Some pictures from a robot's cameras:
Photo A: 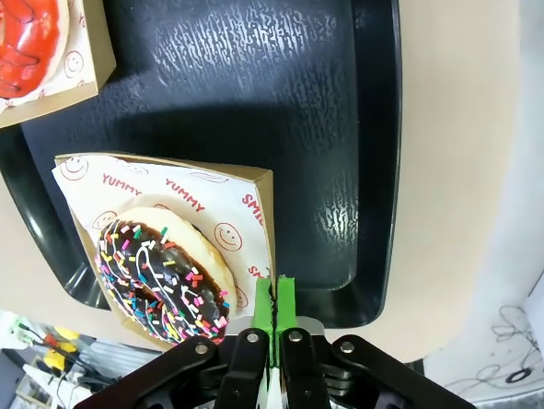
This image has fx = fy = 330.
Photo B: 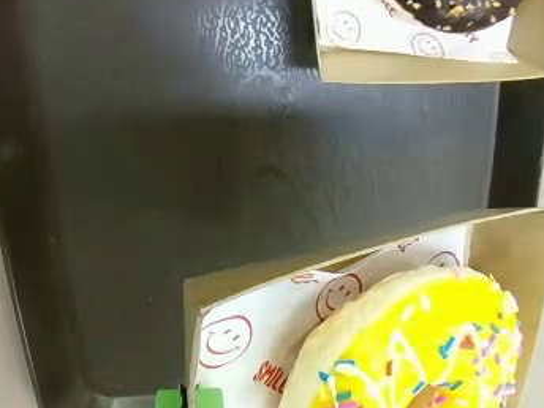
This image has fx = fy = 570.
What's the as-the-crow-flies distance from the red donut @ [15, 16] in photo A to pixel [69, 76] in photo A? 0.054 m.
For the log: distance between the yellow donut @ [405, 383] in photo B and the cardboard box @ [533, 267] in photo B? 0.062 m.
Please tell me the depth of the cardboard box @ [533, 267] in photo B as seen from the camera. 0.178 m.
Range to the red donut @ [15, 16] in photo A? 0.126 m.
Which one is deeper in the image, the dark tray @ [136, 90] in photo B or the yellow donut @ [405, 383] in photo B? The dark tray.
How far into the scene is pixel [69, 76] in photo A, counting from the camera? 0.165 m.
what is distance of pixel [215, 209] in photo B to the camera 0.293 m.
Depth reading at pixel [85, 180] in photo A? 0.159 m.
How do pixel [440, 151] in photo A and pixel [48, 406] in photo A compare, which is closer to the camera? Pixel [440, 151] in photo A.
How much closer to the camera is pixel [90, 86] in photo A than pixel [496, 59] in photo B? 0.120 m.
